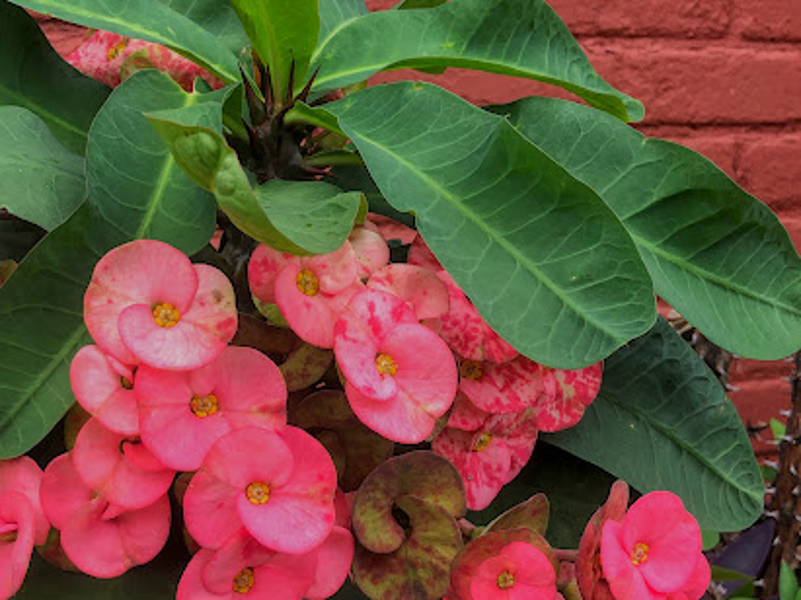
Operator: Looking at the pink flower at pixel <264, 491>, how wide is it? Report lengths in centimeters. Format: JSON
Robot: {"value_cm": 5.1}
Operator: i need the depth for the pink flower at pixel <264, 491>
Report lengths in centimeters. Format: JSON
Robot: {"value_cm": 55.9}
